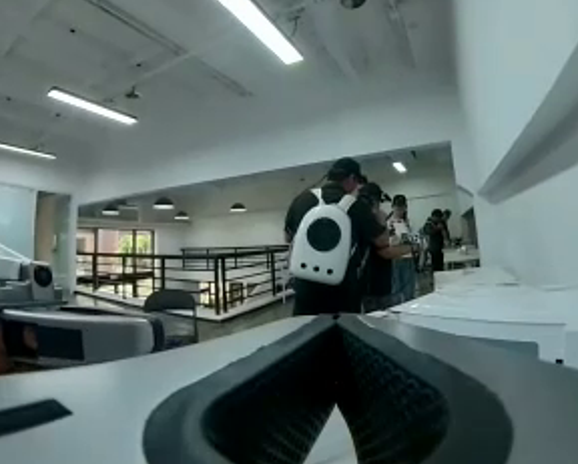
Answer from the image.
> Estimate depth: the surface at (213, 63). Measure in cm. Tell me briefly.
The distance from the camera to the surface at (213, 63) is 345 cm.
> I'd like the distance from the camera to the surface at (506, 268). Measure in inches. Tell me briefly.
The surface at (506, 268) is at a depth of 91 in.
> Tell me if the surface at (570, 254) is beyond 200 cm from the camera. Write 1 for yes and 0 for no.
0
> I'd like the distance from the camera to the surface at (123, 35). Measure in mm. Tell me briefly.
In camera coordinates, the surface at (123, 35) has a depth of 2939 mm.
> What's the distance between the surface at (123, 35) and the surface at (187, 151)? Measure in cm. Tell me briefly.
The estimated distance from the surface at (187, 151) to the surface at (123, 35) is 200 cm.
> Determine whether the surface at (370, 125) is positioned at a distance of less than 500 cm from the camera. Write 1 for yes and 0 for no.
1
